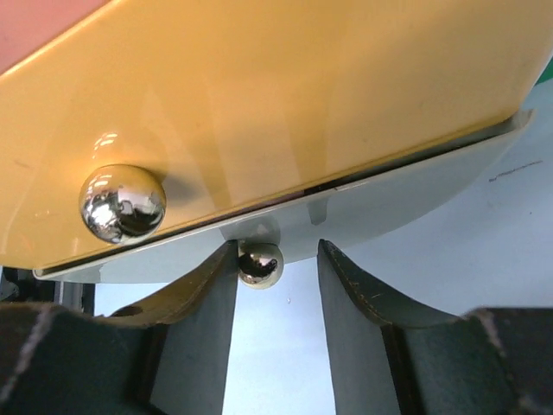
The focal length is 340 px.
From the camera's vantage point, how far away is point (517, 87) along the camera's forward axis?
85 mm

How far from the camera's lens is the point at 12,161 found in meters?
0.08

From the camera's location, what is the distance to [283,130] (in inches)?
3.34

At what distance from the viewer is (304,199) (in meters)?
0.12

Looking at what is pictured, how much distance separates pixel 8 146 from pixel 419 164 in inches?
4.42

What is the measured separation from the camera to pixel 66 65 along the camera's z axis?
6.3cm

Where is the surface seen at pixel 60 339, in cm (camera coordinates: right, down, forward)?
(-2.4, 1.4, 3.6)

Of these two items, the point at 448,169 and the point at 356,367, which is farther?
the point at 448,169

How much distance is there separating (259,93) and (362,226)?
89mm

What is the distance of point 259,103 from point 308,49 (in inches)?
0.64

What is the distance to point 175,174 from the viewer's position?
94mm

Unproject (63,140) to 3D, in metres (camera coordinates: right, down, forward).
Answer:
(-0.051, -0.016, 0.079)

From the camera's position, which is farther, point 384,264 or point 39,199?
point 384,264

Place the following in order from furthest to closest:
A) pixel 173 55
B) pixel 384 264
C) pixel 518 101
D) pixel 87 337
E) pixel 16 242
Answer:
pixel 384 264, pixel 16 242, pixel 518 101, pixel 173 55, pixel 87 337

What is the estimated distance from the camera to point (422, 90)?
0.262 ft

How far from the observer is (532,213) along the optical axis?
167 mm

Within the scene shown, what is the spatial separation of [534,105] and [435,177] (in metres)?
0.12
